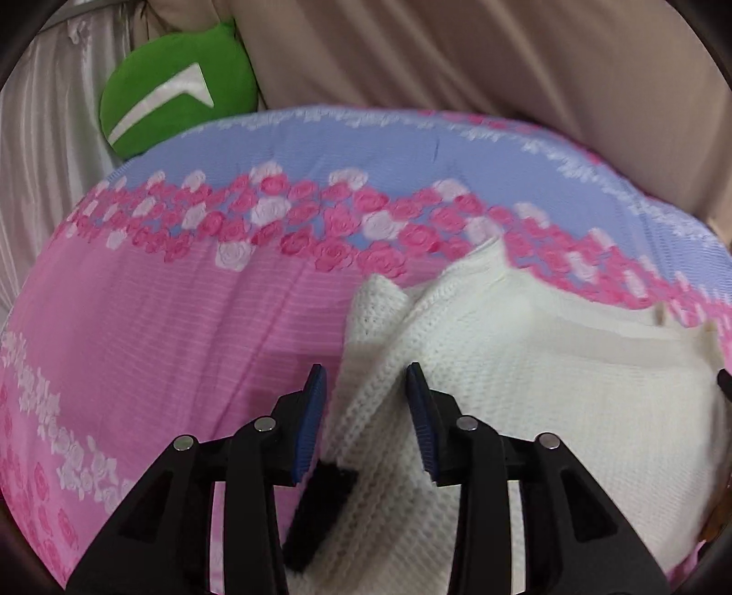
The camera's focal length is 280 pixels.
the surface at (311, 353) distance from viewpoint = 16.0 cm
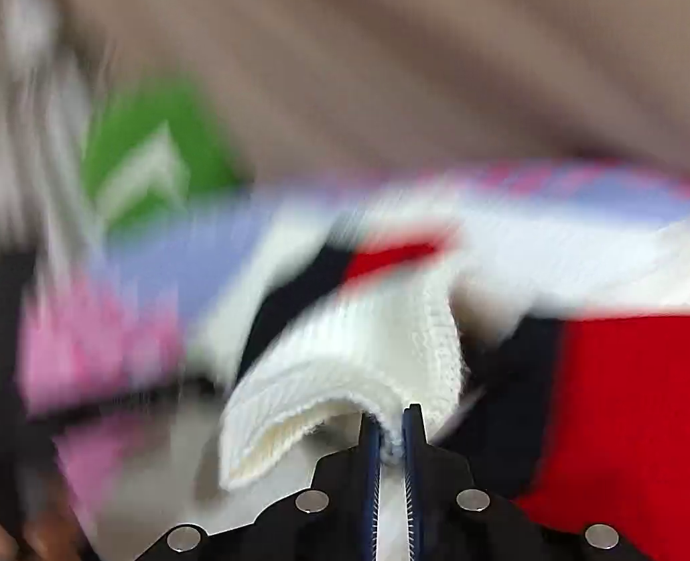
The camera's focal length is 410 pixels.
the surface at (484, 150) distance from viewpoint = 34.7 cm
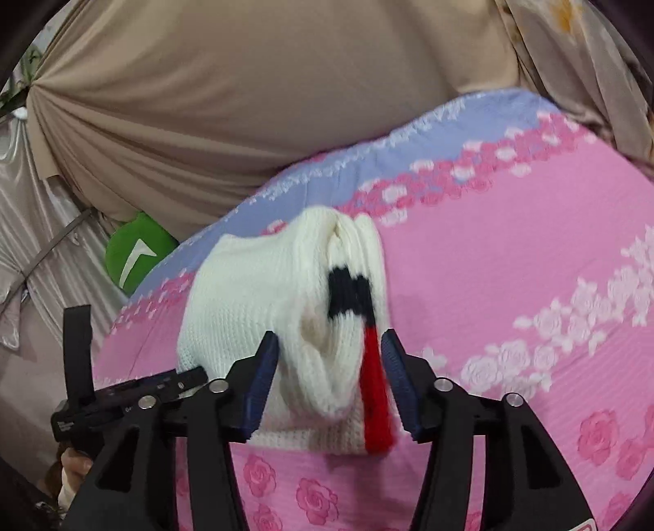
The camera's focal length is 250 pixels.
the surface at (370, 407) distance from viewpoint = 13.7 cm
